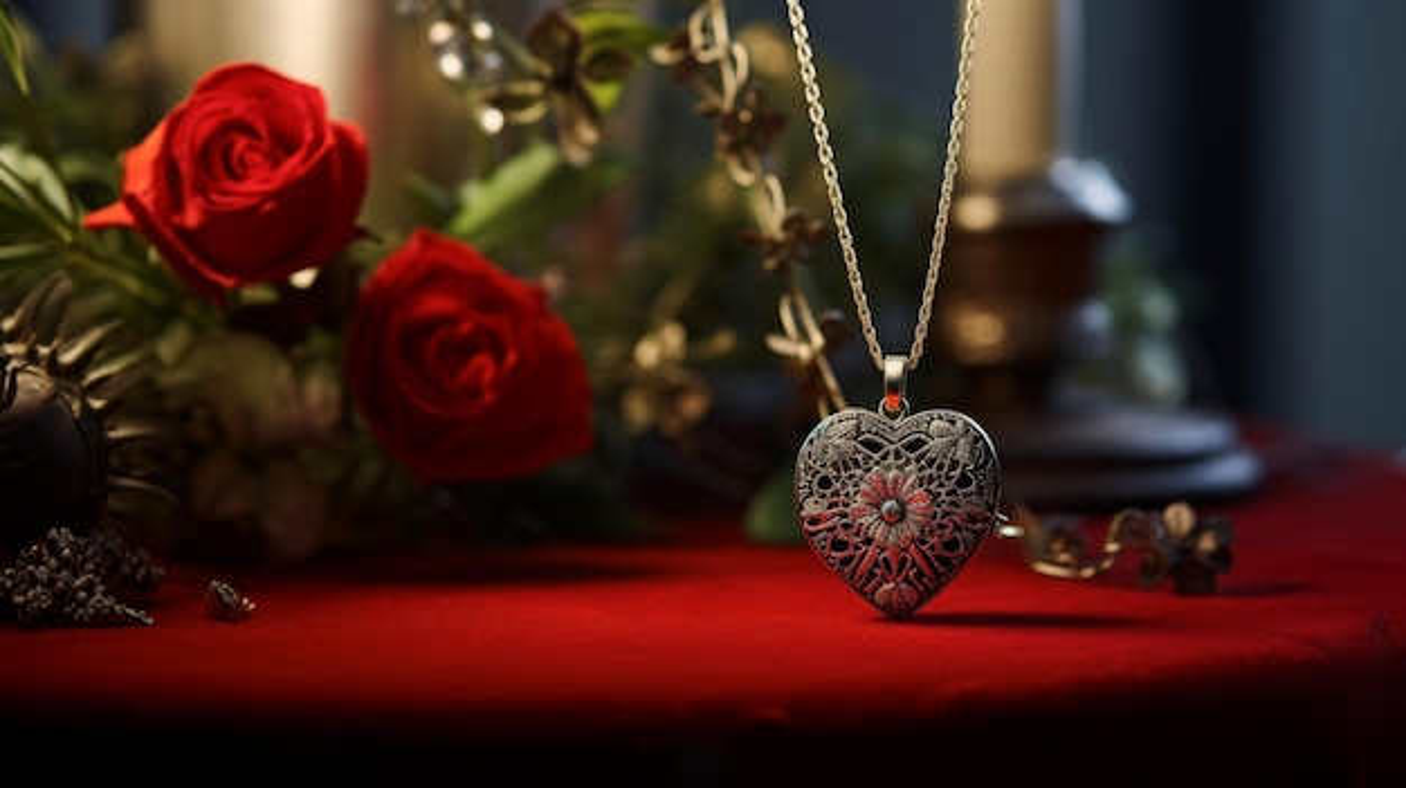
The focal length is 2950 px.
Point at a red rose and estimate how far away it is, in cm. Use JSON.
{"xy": [243, 182], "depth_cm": 60.6}
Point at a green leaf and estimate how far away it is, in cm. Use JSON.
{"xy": [533, 196], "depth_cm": 68.3}
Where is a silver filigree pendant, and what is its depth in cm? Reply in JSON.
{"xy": [897, 501], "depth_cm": 55.7}
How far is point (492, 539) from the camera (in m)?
0.662
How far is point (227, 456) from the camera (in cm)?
63.1
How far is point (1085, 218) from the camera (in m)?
0.736
